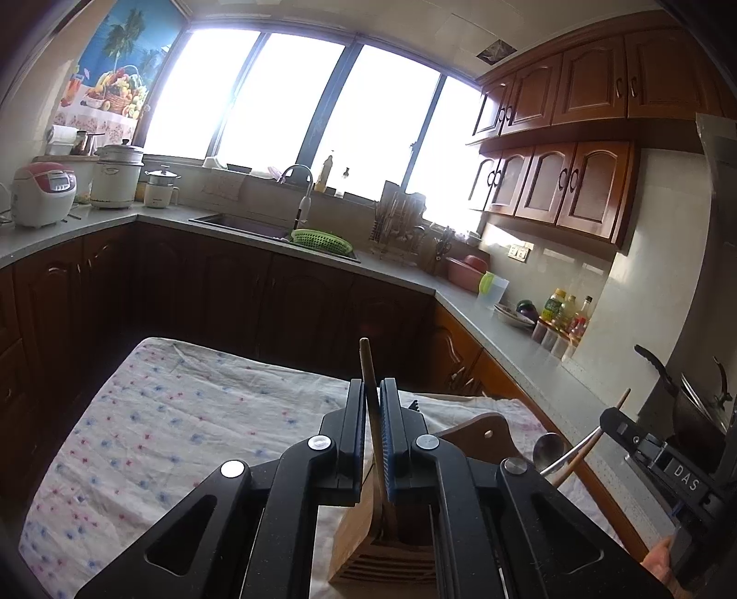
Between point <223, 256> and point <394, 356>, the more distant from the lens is point <394, 356>.
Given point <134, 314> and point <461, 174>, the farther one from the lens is point <461, 174>.
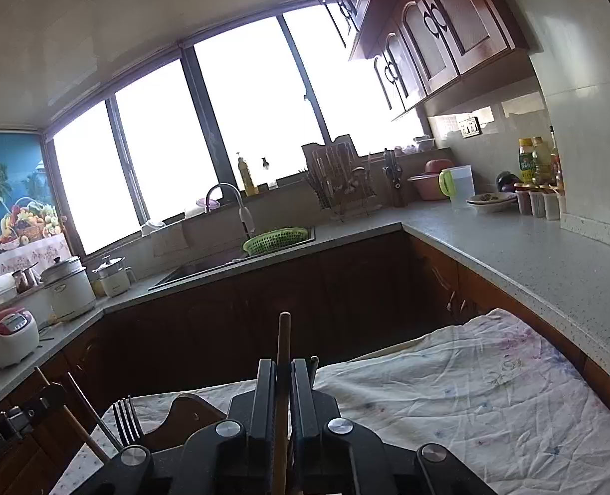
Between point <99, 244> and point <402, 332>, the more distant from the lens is point <99, 244>.
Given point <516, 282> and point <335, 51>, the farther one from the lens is point <335, 51>.
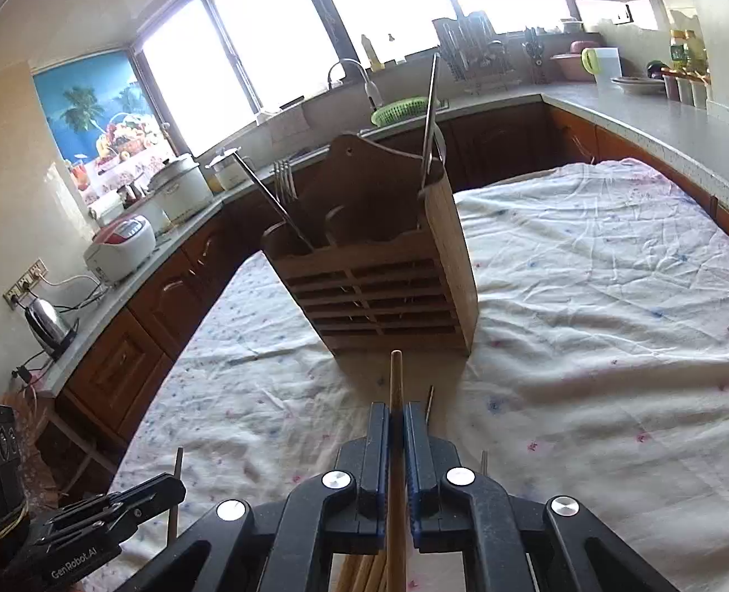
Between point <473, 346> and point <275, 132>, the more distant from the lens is point <275, 132>.
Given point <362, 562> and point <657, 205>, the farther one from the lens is point <657, 205>.
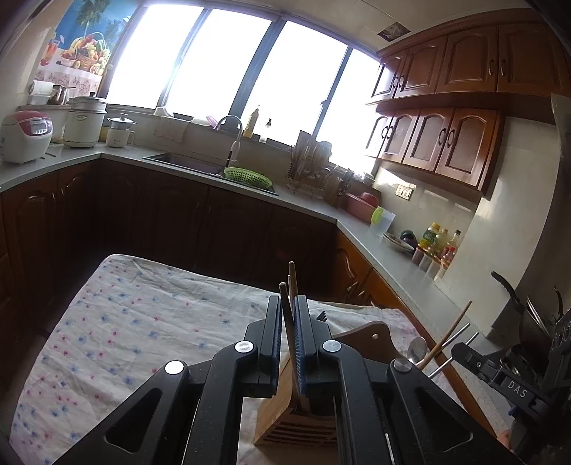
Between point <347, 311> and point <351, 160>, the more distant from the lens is point <351, 160>.
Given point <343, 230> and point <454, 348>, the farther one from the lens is point <343, 230>.
